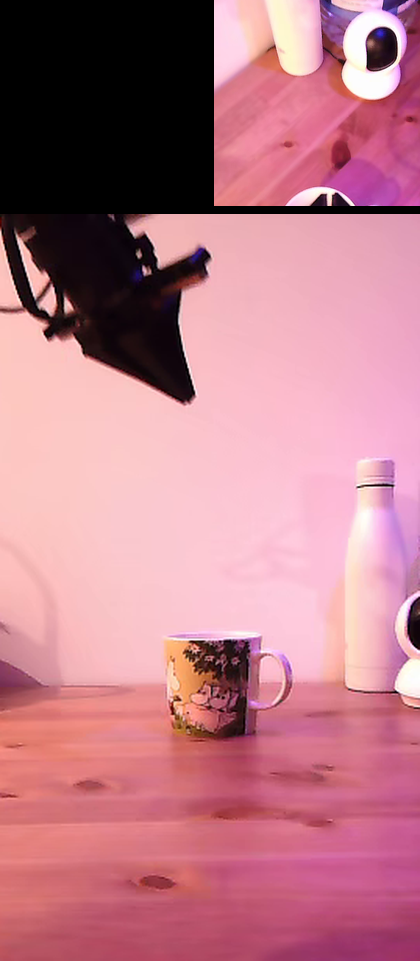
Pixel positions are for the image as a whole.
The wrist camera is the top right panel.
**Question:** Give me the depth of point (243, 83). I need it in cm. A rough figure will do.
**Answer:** 50

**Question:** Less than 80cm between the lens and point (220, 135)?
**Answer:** yes

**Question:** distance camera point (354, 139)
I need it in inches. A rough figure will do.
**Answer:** 17

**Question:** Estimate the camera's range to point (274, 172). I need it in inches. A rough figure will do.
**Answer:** 16

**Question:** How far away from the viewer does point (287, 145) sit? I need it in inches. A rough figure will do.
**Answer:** 17

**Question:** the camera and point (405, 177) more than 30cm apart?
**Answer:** yes

